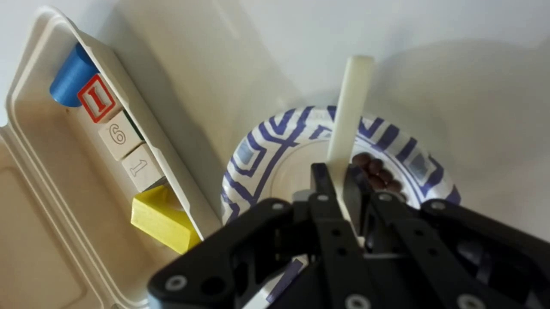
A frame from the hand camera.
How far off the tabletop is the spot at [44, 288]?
Its height is 5.2 cm.

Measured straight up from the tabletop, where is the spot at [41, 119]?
It's 1.9 cm up.

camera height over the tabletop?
It's 20.1 cm up.

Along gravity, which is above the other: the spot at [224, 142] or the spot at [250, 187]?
The spot at [250, 187] is higher.

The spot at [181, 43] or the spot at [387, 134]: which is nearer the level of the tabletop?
It's the spot at [181, 43].

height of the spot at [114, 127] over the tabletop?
It's 3.4 cm up.

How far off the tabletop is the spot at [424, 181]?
Its height is 3.4 cm.

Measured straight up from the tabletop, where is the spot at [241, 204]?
Its height is 3.7 cm.

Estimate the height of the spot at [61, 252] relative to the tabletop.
Its height is 3.5 cm.

